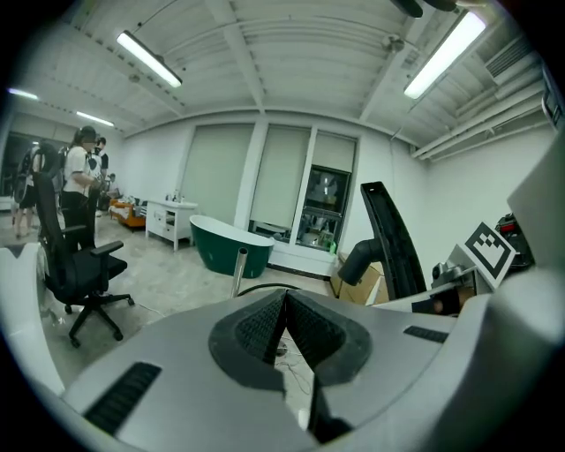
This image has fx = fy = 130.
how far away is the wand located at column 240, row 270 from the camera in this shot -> Somewhere near 44.9cm.
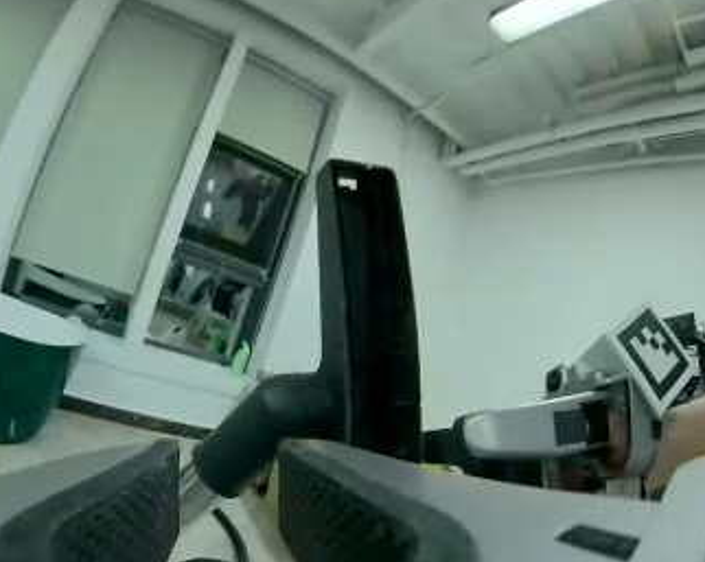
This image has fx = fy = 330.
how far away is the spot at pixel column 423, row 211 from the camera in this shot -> Somewhere near 268.6cm.
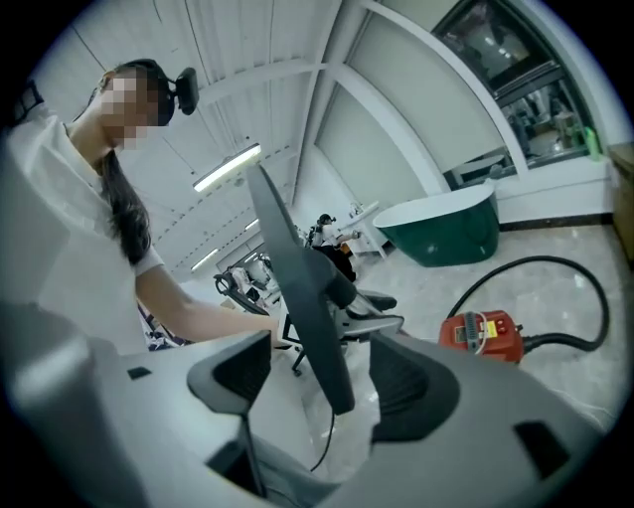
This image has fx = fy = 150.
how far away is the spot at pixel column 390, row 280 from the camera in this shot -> Somewhere near 160.9cm.
